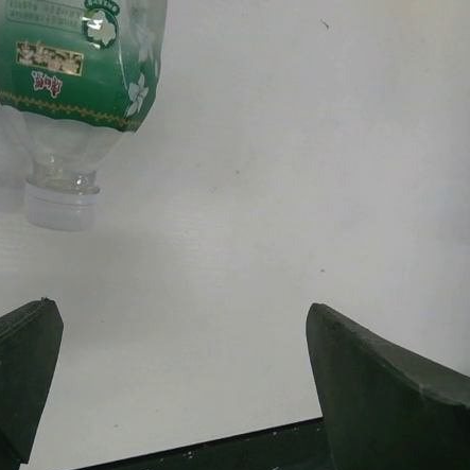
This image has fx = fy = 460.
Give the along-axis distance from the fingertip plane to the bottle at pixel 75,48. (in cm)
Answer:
about 7.0 centimeters
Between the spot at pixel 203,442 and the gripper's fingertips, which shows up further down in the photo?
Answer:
the spot at pixel 203,442
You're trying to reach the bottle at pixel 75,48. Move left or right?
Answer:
left
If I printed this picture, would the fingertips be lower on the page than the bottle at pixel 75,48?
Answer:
yes
